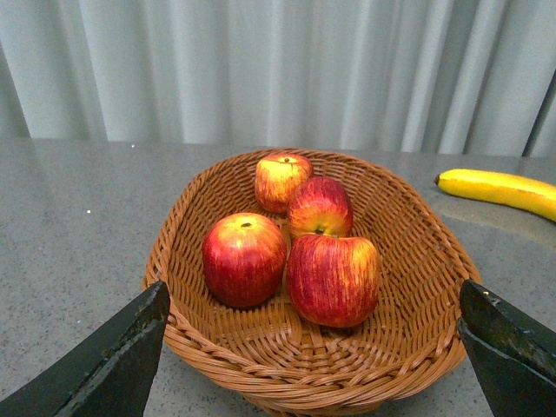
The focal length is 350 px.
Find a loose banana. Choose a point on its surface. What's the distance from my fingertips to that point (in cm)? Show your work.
Where the fingertips would meet: at (308, 286), depth ≈ 10.2 cm
Loose banana: at (499, 186), depth ≈ 46.9 cm
Ahead = object depth - fingertip depth = 46.9 - 10.2 = 36.7 cm
Right of the fingertips ≈ 29.4 cm
Down from the fingertips ≈ -5.9 cm
Distance = √(ahead² + right² + down²) = √(36.7² + 29.4² + (-5.9)²) = 47.4 cm
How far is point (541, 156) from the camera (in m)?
0.662
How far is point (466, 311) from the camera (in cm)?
9.4
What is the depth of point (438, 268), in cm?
27.1
